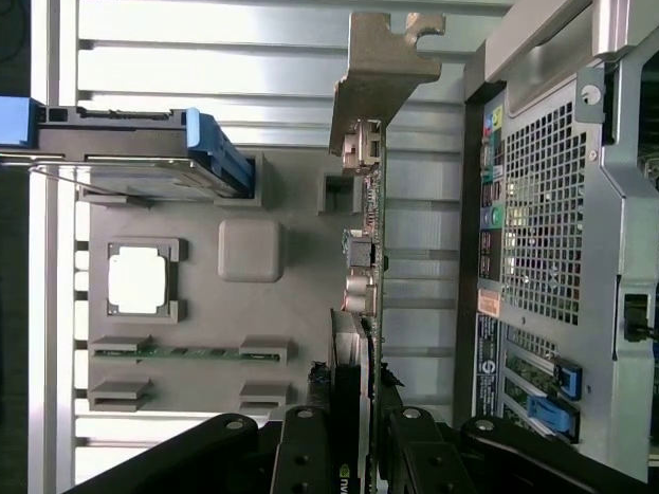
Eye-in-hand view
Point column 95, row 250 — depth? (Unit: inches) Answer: I'd estimate 12.8 inches.
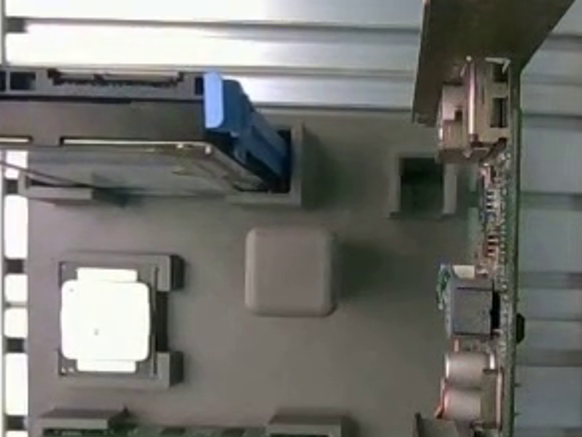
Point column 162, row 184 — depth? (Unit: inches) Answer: I'd estimate 14.0 inches.
